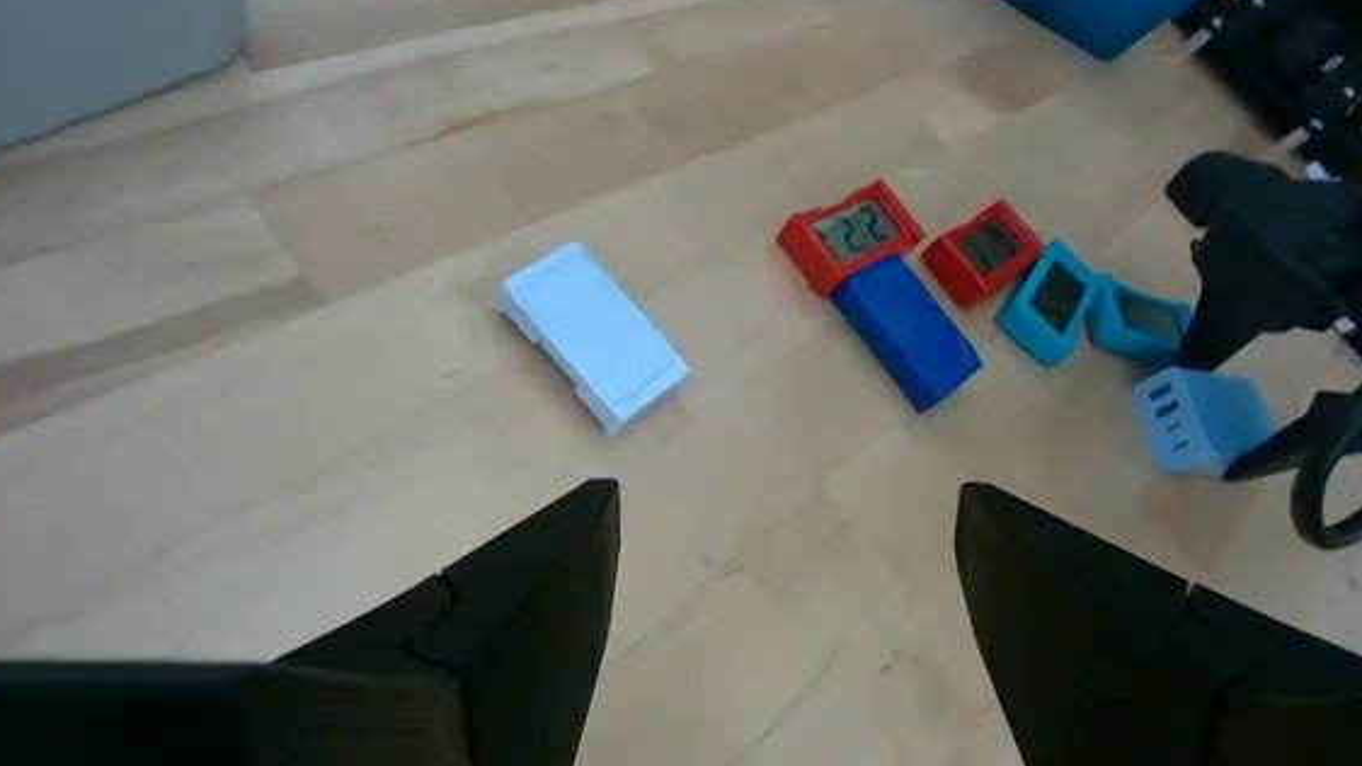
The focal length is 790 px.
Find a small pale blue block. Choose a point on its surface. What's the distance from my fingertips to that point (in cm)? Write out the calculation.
Where the fingertips would meet: at (785, 513), depth ≈ 11.0 cm
Small pale blue block: at (568, 304), depth ≈ 26.7 cm
Forward = object depth − fingertip depth = 26.7 − 11.0 = 15.7 cm
Right of the fingertips ≈ -5.9 cm
Down from the fingertips ≈ -4.4 cm
Distance = √(forward² + right² + down²) = √(15.7² + (-5.9)² + (-4.4)²) = 17.3 cm
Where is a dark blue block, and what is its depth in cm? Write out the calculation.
Location: (885, 304)
Opposite edges: (861, 271), (954, 390)
Size in the image = √((954 − 861)² + (390 − 271)²) = 151 px
True size ≈ 6.2 cm
Depth = focal length × true size / size in the image = 790 × 6.2 / 151 = 32.4 cm
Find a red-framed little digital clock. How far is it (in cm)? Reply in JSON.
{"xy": [842, 236], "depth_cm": 33.9}
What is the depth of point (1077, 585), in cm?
7.6
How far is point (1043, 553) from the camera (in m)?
0.082
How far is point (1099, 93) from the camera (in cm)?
53.3
